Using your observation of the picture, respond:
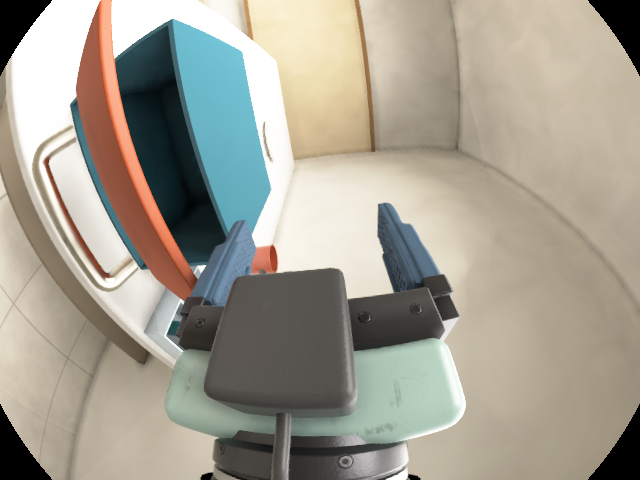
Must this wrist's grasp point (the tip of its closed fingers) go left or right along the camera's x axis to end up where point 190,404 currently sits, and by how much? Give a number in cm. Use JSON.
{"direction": "left", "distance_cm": 3.4}

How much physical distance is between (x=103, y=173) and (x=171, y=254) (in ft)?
0.347

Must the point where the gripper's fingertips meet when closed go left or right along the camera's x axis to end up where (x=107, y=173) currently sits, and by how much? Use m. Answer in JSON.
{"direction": "left", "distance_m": 0.146}

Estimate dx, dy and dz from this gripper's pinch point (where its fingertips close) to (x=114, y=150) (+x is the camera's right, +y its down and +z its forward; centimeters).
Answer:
(-10.0, -3.6, -9.0)

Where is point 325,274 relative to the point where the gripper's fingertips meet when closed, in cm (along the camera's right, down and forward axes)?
(0.7, 1.8, -10.4)

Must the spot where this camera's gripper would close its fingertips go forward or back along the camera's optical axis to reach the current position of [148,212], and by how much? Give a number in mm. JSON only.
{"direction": "back", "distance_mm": 72}

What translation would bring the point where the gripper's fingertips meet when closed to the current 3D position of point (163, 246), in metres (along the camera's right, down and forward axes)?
(-0.082, 0.013, -0.059)

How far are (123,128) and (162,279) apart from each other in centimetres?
15.2

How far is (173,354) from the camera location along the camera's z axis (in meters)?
0.257

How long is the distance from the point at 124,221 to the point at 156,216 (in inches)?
3.74

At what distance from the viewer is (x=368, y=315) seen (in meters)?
0.066

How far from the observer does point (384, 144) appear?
6.753ft

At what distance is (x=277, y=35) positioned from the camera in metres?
1.325

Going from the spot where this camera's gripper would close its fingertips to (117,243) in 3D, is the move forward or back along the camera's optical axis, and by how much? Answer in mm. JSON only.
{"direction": "forward", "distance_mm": 44}

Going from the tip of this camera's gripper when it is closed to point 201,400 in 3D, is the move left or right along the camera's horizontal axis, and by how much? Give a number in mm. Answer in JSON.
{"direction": "left", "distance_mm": 30}

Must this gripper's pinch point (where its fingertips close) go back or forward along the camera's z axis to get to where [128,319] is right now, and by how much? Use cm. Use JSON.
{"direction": "forward", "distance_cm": 4.3}

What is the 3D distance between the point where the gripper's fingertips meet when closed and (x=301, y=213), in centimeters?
102.5

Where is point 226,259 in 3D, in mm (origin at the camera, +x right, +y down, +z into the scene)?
(-54, 11, 117)

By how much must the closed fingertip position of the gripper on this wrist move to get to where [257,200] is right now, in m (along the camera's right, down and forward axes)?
(-0.087, -0.049, 0.149)

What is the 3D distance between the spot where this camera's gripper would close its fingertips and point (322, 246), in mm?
758
